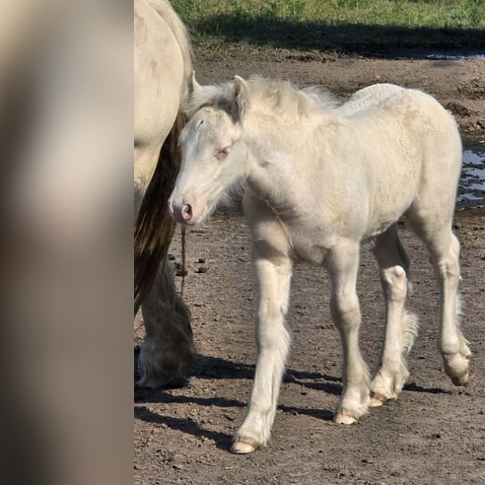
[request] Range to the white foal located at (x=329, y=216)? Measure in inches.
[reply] I'd say 170.1 inches.
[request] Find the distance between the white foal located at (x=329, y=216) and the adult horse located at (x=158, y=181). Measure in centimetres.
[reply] Best guess: 76.5 centimetres.
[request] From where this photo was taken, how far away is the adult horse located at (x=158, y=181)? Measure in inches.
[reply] It's roughly 190.3 inches from the lens.
